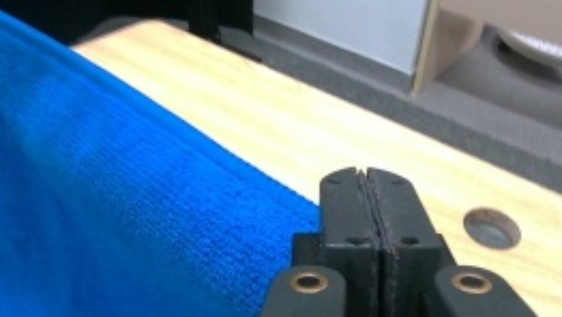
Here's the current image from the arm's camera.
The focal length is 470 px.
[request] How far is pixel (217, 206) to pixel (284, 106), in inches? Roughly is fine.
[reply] Roughly 16 in
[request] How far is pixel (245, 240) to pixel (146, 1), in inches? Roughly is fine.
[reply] Roughly 73 in
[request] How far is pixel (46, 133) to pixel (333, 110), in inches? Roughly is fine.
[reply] Roughly 14 in
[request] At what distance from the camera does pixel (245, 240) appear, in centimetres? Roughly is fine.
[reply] Roughly 12 cm
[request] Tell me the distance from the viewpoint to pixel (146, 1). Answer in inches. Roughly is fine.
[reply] Roughly 71 in
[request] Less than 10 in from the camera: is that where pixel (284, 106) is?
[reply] Nope
